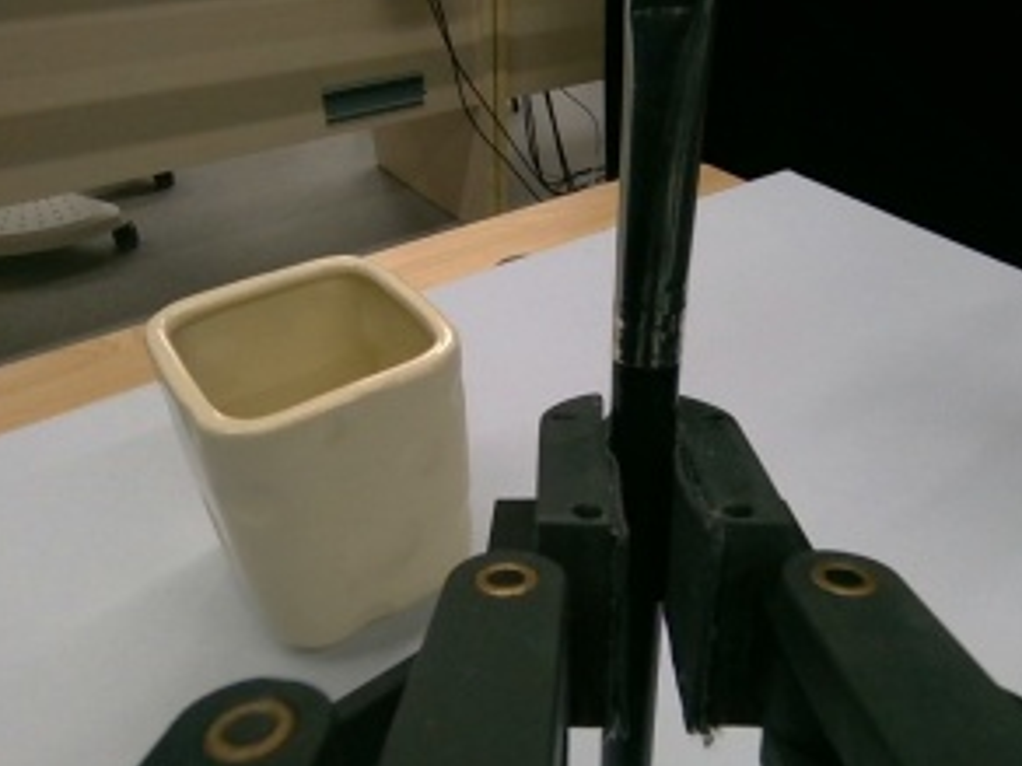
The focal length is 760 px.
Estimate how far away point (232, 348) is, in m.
0.259
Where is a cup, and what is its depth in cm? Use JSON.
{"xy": [309, 355], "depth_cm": 27.8}
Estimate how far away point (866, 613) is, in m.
0.065
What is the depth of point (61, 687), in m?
0.255
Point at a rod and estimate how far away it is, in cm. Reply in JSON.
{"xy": [670, 29], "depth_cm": 7.0}
